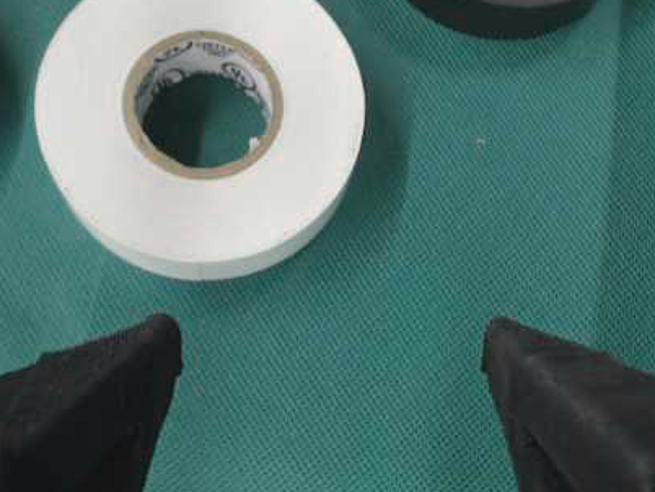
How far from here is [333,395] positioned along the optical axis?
0.252 metres

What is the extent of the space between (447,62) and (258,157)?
0.062 m

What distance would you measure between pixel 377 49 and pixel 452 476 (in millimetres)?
111

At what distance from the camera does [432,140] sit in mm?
272

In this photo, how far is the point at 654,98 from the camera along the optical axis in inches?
11.03

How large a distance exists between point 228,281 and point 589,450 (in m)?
0.159

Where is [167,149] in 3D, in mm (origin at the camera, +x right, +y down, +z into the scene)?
(-40, -24, 265)

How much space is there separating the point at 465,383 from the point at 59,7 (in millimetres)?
139

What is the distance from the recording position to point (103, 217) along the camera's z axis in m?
0.241

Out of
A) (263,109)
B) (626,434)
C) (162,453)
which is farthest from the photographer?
(263,109)

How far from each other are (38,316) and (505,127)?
126 millimetres

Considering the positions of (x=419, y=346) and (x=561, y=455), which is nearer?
(x=561, y=455)

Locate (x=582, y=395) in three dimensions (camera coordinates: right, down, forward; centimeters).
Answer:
(2.7, 1.6, 11.2)

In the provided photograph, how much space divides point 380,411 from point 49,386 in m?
0.145

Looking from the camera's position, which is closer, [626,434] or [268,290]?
[626,434]

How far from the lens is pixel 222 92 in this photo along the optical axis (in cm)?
27.0

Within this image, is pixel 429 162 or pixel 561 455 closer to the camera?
pixel 561 455

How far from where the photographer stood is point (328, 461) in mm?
247

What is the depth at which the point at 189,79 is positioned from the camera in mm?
270

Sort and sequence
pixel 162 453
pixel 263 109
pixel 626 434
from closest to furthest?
1. pixel 626 434
2. pixel 162 453
3. pixel 263 109

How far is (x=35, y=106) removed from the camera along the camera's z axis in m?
0.265

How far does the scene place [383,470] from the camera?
248 millimetres

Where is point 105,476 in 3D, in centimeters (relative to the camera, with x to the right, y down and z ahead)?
(-2.7, 2.8, 12.9)
